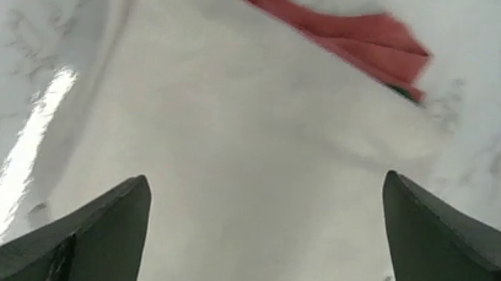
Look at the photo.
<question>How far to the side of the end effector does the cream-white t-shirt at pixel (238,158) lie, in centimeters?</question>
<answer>left by 1.9 centimeters</answer>
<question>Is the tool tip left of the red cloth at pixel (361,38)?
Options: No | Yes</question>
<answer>Yes</answer>
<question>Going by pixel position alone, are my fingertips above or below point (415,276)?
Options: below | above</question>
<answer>above</answer>
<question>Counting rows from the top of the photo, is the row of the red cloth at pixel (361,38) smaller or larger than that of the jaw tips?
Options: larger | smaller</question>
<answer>smaller</answer>
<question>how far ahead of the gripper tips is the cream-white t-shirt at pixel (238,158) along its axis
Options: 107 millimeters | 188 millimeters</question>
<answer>107 millimeters</answer>
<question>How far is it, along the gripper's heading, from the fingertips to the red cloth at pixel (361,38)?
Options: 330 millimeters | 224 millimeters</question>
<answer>224 millimeters</answer>
